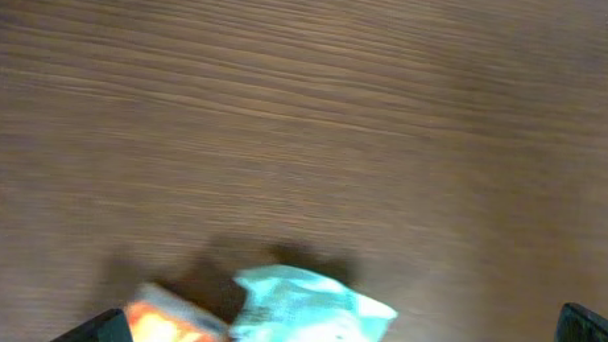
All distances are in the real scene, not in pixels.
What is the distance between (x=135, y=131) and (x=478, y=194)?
0.643ft

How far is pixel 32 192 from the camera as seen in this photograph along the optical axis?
0.235 metres

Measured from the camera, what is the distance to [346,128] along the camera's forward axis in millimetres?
243

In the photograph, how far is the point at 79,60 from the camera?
0.780 feet

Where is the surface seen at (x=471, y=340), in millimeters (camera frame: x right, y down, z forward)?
(100, 101, 244)

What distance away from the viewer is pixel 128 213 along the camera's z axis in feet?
0.778

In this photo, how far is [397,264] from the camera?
243mm

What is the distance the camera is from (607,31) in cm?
25.2

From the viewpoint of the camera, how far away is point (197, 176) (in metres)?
0.239

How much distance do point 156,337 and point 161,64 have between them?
140 millimetres

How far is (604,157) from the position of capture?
0.819 feet

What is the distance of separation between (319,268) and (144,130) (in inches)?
4.77

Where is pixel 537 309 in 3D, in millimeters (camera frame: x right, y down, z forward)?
(143, 85, 246)

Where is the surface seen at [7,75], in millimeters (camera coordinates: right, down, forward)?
(-152, -49, 236)

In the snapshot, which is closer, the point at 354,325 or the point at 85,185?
the point at 354,325

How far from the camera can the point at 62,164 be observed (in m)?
0.236

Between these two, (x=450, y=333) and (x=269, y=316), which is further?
(x=450, y=333)

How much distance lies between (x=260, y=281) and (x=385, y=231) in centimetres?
7.6

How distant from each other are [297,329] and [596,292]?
0.191 m

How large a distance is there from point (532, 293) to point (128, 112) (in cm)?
25.5

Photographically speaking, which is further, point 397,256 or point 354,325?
point 397,256
